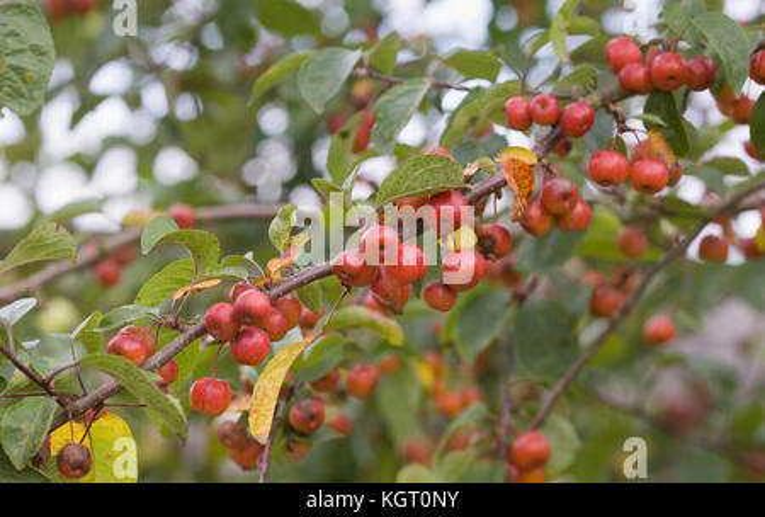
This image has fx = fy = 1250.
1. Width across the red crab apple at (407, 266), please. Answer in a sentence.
The breadth of the red crab apple at (407, 266) is about 1.9cm.
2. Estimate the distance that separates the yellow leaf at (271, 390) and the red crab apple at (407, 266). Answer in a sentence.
A string stretched from the yellow leaf at (271, 390) to the red crab apple at (407, 266) would measure 8.6cm.
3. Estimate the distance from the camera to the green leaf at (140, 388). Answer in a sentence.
The green leaf at (140, 388) appears at a camera distance of 52.0cm.
